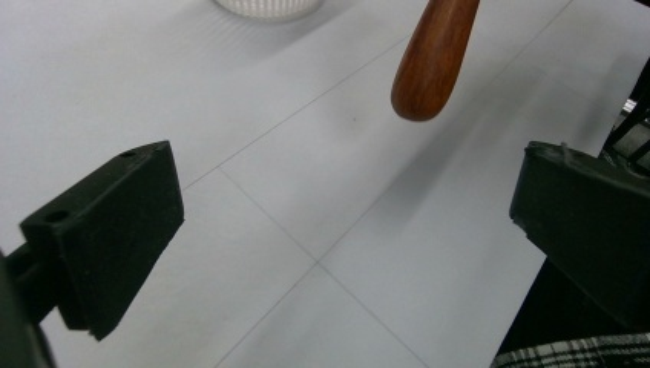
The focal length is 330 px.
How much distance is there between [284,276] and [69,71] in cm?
22.5

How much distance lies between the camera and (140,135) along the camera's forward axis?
0.228m

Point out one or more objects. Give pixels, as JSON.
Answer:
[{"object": "brush", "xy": [431, 62]}]

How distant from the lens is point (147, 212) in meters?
0.074

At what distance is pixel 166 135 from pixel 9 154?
0.092 m

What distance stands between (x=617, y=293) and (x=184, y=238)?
0.631 feet

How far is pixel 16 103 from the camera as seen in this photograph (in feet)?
0.744

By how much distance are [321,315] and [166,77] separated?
0.212 meters

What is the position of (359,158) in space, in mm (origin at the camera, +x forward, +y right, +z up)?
(244, 25, 19)

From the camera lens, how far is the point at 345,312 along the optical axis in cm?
18.8

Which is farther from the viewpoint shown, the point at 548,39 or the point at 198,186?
the point at 548,39

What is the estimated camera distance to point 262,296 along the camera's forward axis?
0.185 m

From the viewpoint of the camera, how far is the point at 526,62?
1.114ft

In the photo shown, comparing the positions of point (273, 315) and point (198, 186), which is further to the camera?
point (198, 186)

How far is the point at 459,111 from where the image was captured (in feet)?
0.939

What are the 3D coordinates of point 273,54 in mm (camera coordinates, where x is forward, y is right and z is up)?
(290, -45, 113)

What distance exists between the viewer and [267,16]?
0.995ft

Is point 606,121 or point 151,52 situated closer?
point 151,52
